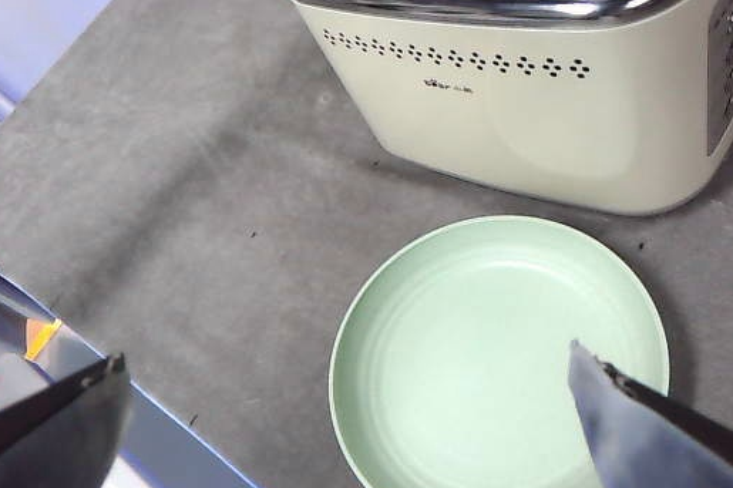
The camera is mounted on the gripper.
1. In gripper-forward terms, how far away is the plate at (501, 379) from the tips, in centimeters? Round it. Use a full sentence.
The along-axis distance from the fingertips to the plate at (501, 379) works out to 22 cm.
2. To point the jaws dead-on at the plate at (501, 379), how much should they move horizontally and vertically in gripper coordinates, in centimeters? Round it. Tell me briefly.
The gripper should go 9 cm right and 14 cm down.
